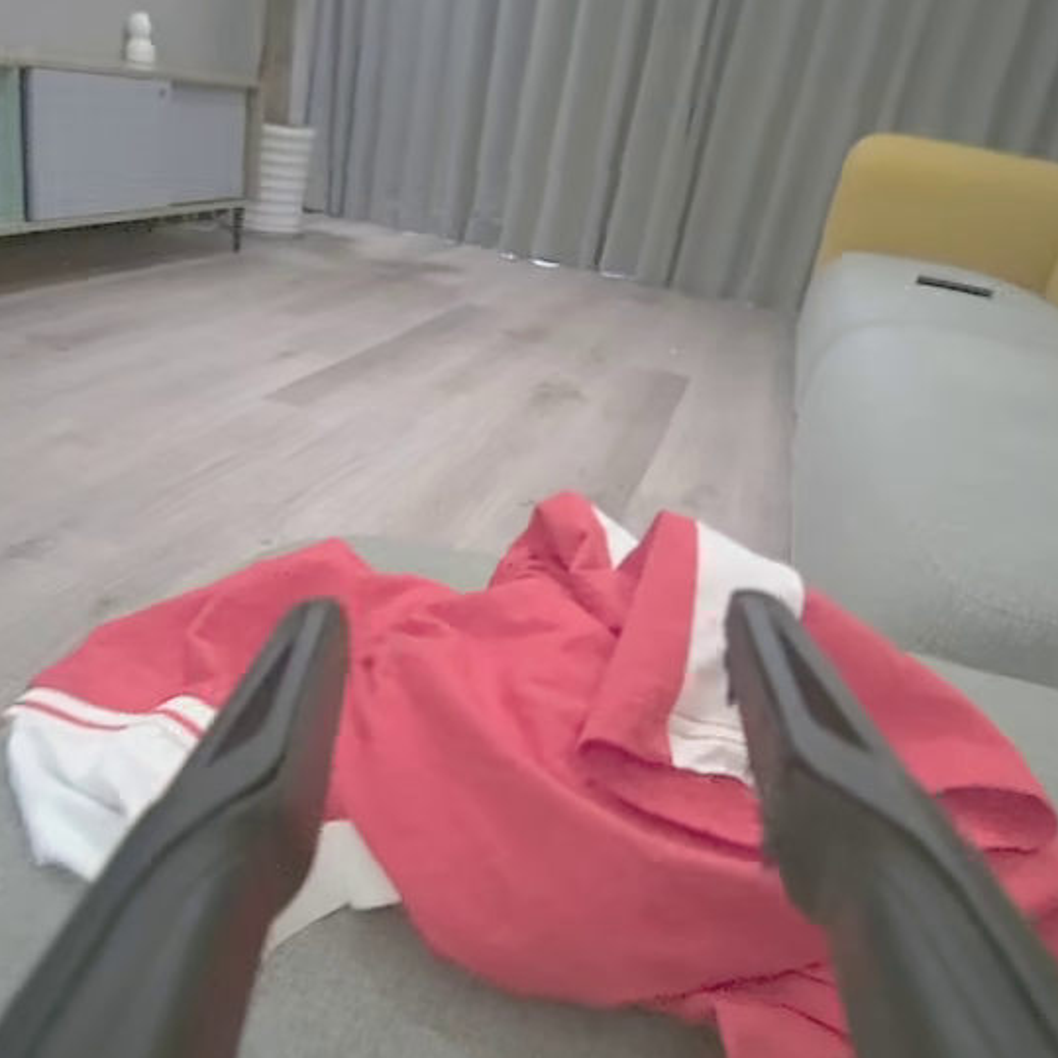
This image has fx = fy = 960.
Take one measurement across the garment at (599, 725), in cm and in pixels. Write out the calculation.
Real span: about 14.9 cm
Edges: (485, 978), (692, 522)
Apparent span = sqrt((692 - 485)^2 + (978 - 522)^2) = 501 px
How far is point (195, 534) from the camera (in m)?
1.29
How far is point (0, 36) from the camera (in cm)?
232.0
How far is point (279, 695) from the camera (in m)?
0.09
